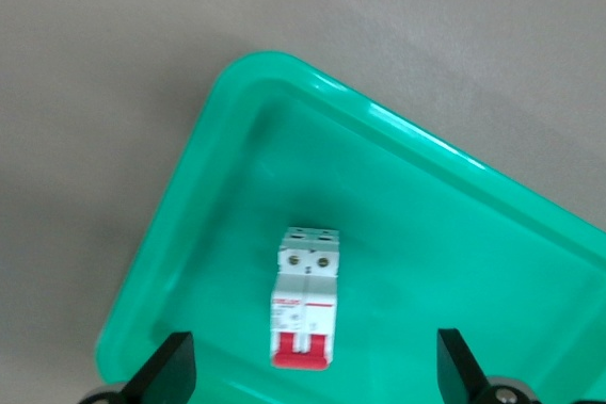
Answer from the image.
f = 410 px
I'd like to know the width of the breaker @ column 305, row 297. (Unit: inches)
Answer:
Close to 1.4 inches.
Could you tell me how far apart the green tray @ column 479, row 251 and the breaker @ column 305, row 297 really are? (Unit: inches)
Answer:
Best guess: 5.2 inches.
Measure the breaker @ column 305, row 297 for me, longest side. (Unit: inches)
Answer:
Looks like 3.5 inches.
